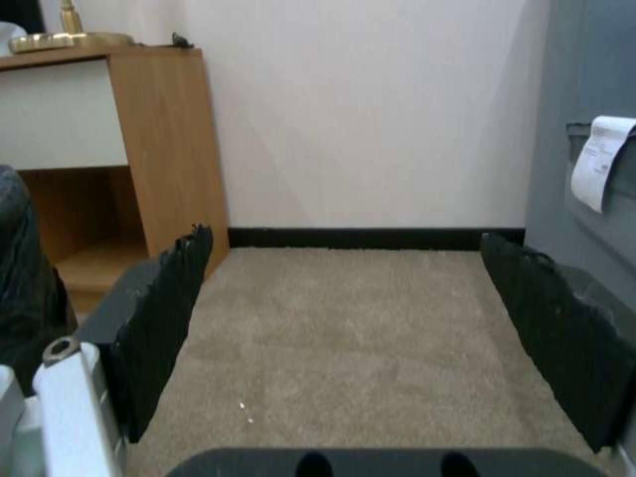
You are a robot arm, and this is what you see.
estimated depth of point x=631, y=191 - 15.2 inches
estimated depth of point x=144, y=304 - 3.3 inches
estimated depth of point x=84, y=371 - 2.5 inches
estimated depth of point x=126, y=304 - 3.2 inches
